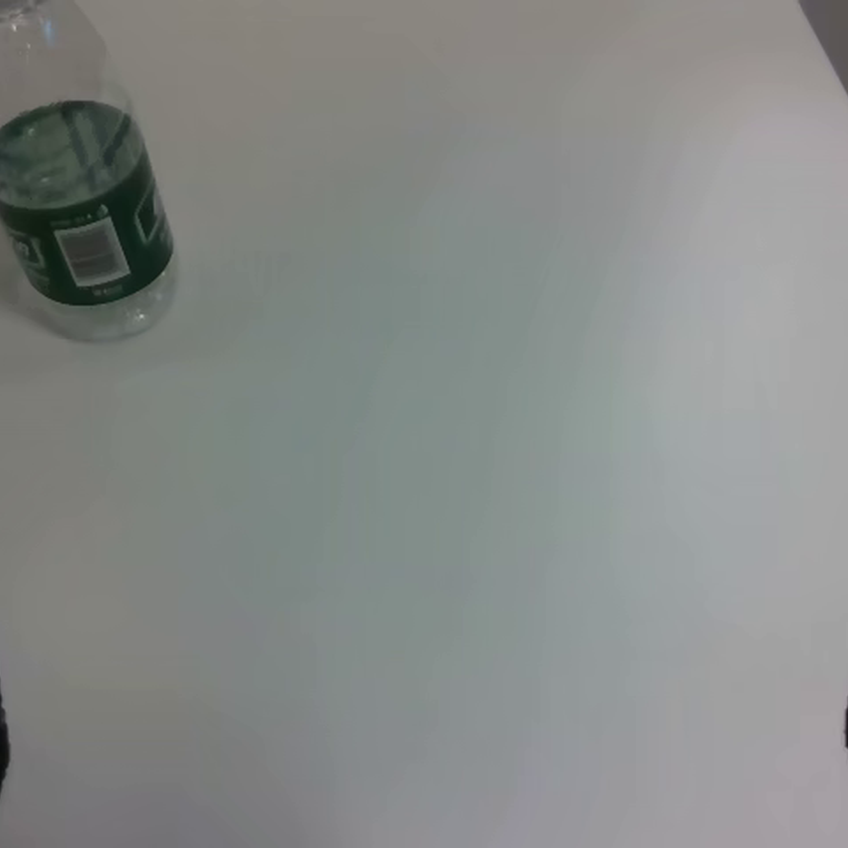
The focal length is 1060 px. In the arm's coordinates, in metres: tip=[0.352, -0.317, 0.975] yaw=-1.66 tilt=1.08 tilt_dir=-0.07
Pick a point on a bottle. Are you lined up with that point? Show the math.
Bottle: at (41, 105)
Where the gripper would land if lowered vertically: below the picture
Offset right in the picture ≈ -0.124 m
Offset up in the picture ≈ 0.257 m
Picture right, in the arm's axes = (cos(yaw), sin(yaw)) = (cos(-1.66), sin(-1.66)) = (-0.089, -0.996)
Picture up, in the arm's axes = (-sin(yaw), cos(yaw)) = (0.996, -0.089)
Move = offset right * picture right + offset up * picture up = -0.124 * (-0.089, -0.996) + 0.257 * (0.996, -0.089) = (0.267, 0.101) m
Target = tip + move = (0.352, -0.317) + (0.267, 0.101) = (0.619, -0.216) m
Length of the move = sqrt(0.267^2 + 0.101^2) = 0.285 m
Lined up (within 0.02 m)? 0.285 >= 0.02, so no
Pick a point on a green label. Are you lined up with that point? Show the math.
Green label: at (92, 251)
Where the gripper would land if lowered vertically: below the picture
Offset right in the picture ≈ -0.122 m
Offset up in the picture ≈ 0.249 m
Picture right, in the arm's axes = (cos(yaw), sin(yaw)) = (cos(-1.66), sin(-1.66)) = (-0.089, -0.996)
Picture up, in the arm's axes = (-sin(yaw), cos(yaw)) = (0.996, -0.089)
Move = offset right * picture right + offset up * picture up = -0.122 * (-0.089, -0.996) + 0.249 * (0.996, -0.089) = (0.259, 0.099) m
Target = tip + move = (0.352, -0.317) + (0.259, 0.099) = (0.611, -0.218) m
Length of the move = sqrt(0.259^2 + 0.099^2) = 0.277 m
Lined up (within 0.02 m)? 0.277 >= 0.02, so no
